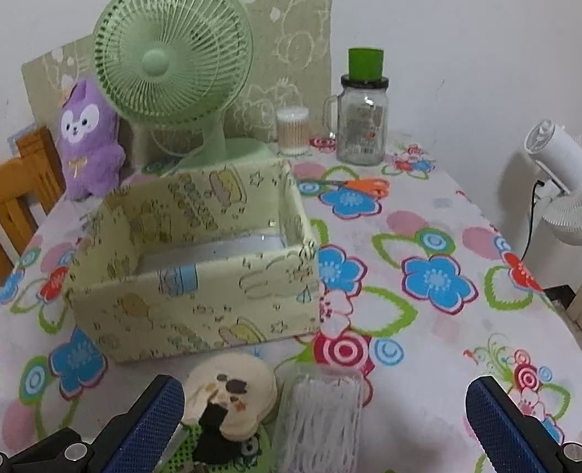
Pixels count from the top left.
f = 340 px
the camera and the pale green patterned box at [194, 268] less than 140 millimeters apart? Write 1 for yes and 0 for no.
0
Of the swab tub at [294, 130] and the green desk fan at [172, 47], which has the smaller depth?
the green desk fan
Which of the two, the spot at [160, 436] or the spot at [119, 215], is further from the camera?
the spot at [119, 215]
